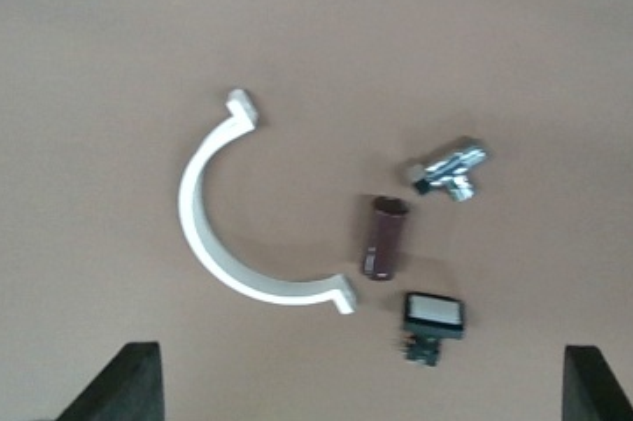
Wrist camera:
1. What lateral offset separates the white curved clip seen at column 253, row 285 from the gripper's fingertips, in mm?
113 mm to the left
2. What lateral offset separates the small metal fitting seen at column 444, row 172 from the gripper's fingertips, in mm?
39 mm to the right
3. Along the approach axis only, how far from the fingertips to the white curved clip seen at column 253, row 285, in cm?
about 38 cm
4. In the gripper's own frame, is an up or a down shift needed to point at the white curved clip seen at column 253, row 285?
down
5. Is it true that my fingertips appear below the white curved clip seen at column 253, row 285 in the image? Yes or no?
yes
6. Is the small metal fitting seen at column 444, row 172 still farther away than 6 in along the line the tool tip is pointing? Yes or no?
yes
